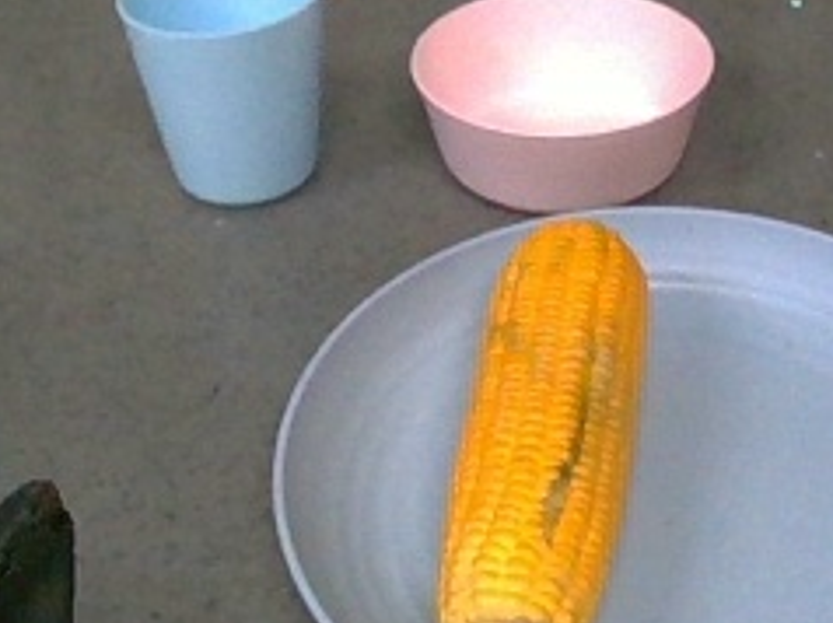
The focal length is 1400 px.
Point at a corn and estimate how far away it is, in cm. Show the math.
Location: (540, 481)
Edge pixels: (458, 443), (627, 473)
Size in pixels = √((627 − 458)² + (473 − 443)²) = 172 px
Real size ≈ 4.6 cm
Distance = focal length × real size ÷ size in pixels = 1400 × 4.6 ÷ 172 = 37.4 cm
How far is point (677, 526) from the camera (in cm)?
40.3
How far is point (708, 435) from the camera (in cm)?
43.5
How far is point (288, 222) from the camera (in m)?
0.55
